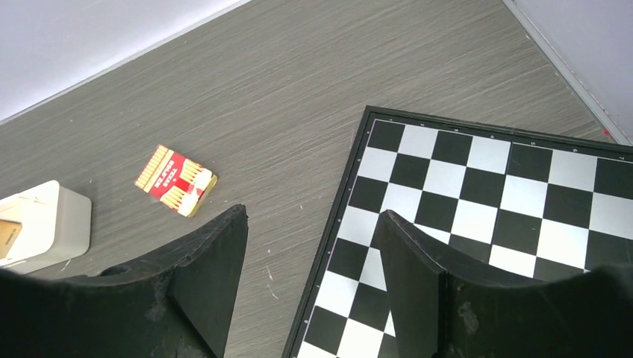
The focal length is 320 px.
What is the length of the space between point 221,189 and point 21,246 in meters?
0.338

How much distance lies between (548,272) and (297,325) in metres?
0.236

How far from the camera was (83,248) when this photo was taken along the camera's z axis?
0.446 m

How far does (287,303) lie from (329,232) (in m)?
0.091

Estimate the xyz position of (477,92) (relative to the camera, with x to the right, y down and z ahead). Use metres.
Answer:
(0.187, -0.103, 0.378)

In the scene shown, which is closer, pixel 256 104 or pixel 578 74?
pixel 578 74

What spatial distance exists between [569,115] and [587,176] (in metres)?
0.079

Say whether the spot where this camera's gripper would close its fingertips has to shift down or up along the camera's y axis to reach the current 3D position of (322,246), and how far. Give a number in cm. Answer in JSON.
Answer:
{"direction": "down", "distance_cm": 5.4}

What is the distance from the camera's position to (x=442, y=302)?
75 mm

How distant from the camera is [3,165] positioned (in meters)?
0.566

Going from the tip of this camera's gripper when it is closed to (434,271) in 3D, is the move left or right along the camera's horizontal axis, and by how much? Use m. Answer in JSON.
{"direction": "right", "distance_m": 0.032}

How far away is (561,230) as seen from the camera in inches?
11.35

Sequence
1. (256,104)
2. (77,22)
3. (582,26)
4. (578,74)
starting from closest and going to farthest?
(582,26), (578,74), (256,104), (77,22)

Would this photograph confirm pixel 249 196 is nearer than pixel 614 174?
No

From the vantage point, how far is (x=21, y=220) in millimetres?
495

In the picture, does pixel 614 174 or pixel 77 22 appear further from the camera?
pixel 77 22

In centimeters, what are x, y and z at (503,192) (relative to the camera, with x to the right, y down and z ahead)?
(18.2, 1.2, 31.5)

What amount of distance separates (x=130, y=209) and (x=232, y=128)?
0.610 feet

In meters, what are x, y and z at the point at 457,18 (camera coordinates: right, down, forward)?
(0.183, -0.214, 0.422)

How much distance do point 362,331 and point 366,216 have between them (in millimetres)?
112

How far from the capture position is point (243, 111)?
0.464m

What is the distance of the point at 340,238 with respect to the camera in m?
0.341

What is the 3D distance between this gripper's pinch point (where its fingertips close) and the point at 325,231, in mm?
205

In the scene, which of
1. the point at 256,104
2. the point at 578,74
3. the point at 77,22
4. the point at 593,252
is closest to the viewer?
the point at 593,252

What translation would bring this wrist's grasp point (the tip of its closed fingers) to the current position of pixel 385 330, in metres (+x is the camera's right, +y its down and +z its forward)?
(0.065, 0.123, 0.148)

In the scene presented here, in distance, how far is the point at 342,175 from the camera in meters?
0.388

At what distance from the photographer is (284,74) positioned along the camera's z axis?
0.468 meters
